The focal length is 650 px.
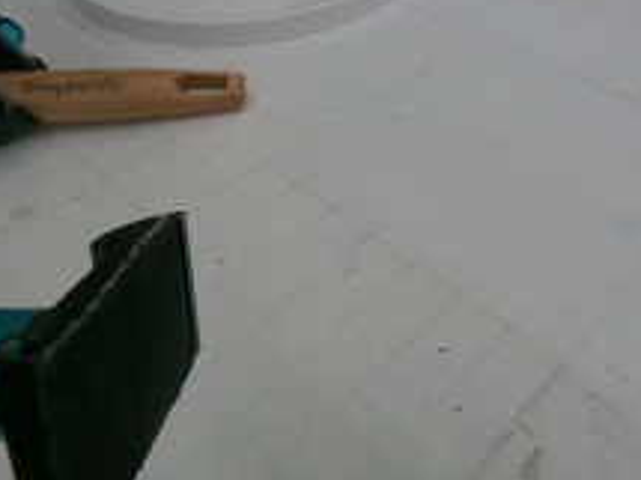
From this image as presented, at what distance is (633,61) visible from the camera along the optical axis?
28.7cm

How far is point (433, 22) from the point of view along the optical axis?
324mm

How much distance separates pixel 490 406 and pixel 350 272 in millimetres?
65

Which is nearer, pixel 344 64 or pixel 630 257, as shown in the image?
pixel 630 257

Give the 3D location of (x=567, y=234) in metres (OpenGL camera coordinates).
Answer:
(0.087, 0.002, -0.221)

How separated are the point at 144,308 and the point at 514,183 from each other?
0.598 ft

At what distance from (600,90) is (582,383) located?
14.8 cm

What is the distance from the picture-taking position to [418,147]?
259 mm

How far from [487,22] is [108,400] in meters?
0.29

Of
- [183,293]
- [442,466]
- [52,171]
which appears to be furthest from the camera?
[52,171]

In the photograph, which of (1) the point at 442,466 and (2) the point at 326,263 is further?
(2) the point at 326,263

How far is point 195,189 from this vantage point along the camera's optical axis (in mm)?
255

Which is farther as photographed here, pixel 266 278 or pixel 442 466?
pixel 266 278

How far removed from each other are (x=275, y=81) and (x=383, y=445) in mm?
181

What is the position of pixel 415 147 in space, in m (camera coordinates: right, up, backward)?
(0.039, 0.037, -0.259)

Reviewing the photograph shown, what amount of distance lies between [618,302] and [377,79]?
15.0 cm

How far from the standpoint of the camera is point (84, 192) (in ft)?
0.85

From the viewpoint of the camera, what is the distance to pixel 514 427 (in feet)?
0.58

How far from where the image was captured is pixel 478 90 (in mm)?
281

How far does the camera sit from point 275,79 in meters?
0.30

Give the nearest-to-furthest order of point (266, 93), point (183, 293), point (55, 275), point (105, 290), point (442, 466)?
point (105, 290)
point (183, 293)
point (442, 466)
point (55, 275)
point (266, 93)

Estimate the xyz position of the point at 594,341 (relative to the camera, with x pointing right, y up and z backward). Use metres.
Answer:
(0.084, -0.031, -0.192)

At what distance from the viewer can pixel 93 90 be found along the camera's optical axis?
0.28 meters
